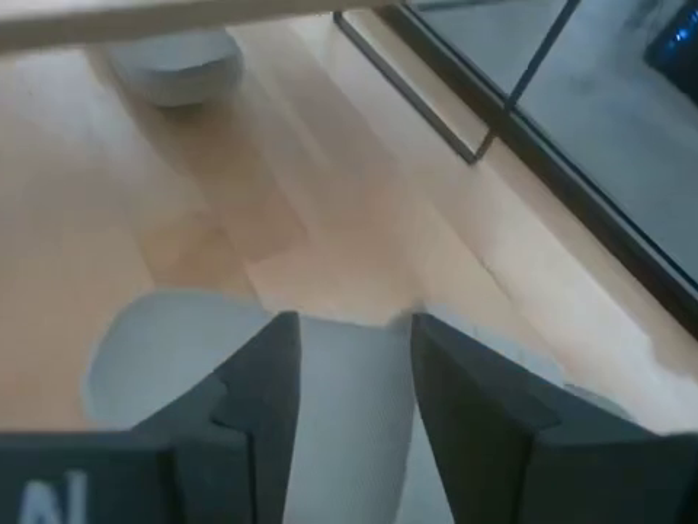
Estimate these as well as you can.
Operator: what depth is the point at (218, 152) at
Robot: 31.3 centimetres.
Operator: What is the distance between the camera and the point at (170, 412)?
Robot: 6.0 centimetres.
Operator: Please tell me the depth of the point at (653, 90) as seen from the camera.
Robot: 226.5 centimetres.
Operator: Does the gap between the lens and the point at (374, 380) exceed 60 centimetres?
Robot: Nope.
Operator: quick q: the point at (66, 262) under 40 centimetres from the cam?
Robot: Yep.
